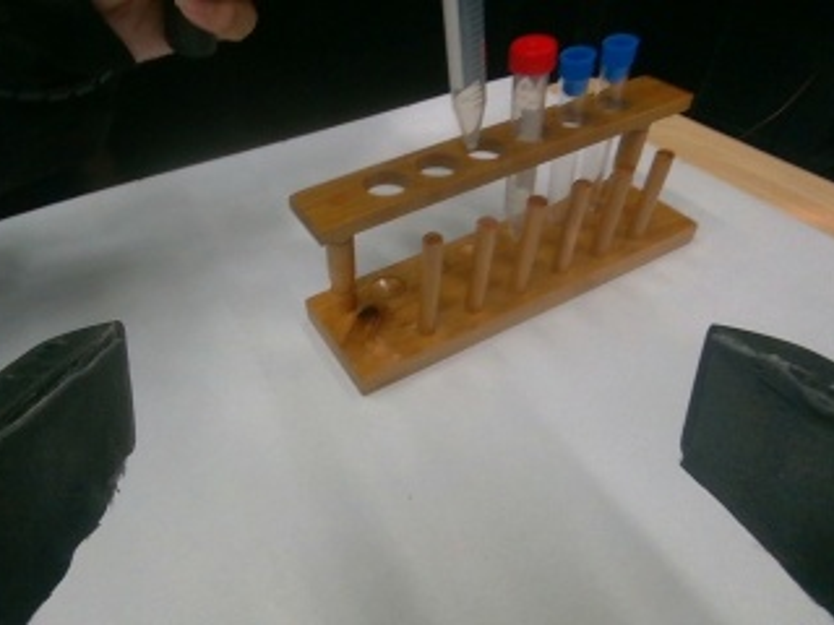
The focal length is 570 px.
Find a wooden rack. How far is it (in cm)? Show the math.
Position in the image: (397, 319)
Endpoints: (307, 301), (666, 173)
Apparent size = √((666 − 307)² + (301 − 173)²) = 381 px
Actual size ≈ 20.9 cm
Distance from the camera = focal length × actual size ÷ apparent size = 570 × 20.9 ÷ 381 = 31.3 cm
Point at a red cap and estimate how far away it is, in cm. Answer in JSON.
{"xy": [535, 45], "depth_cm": 26.5}
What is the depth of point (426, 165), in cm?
29.3
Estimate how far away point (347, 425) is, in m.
0.277
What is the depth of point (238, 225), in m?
0.407
